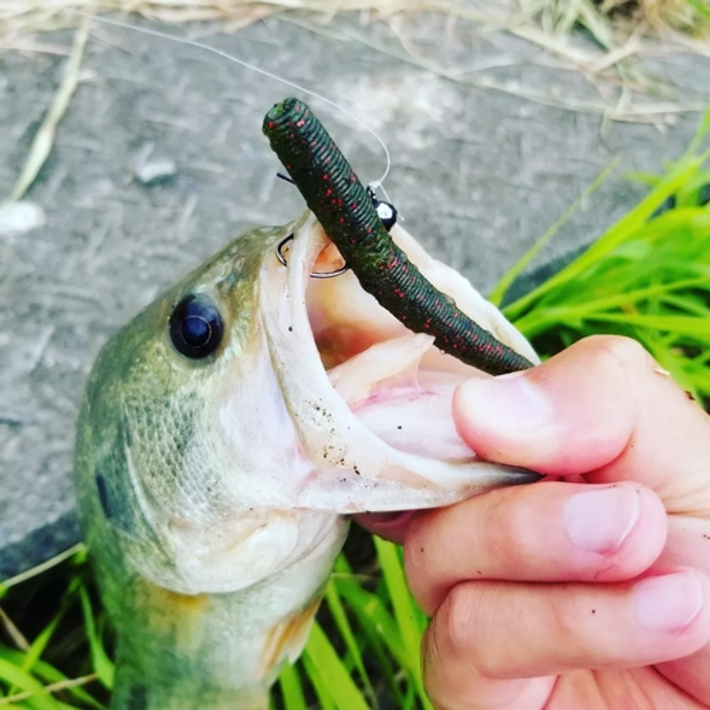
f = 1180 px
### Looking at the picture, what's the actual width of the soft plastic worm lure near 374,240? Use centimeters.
0.9

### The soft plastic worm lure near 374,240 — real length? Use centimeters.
6.5

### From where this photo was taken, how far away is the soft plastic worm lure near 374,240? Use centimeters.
22.2

